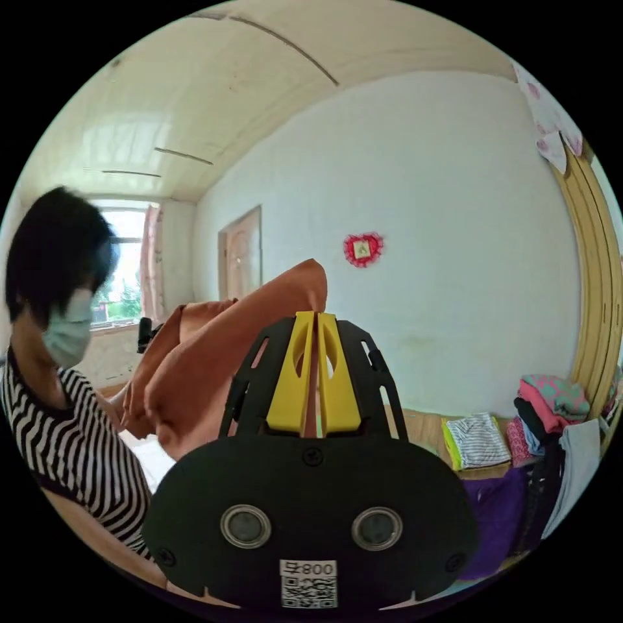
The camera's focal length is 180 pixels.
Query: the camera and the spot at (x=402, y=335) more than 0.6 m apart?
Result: Yes.
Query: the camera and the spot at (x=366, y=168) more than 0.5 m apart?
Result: Yes.
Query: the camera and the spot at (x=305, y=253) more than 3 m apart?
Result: No.
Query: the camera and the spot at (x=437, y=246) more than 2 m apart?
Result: No.
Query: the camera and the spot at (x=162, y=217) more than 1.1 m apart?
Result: Yes.
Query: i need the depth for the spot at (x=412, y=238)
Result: It's roughly 88.6 cm from the lens.
